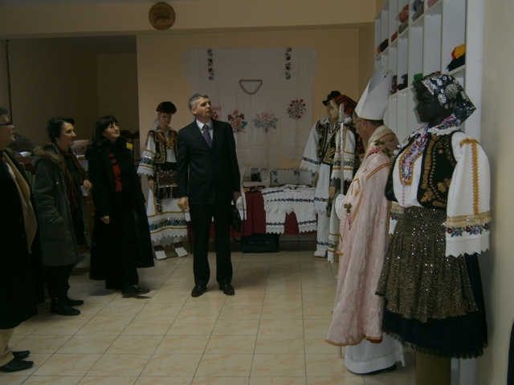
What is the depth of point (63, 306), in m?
4.359
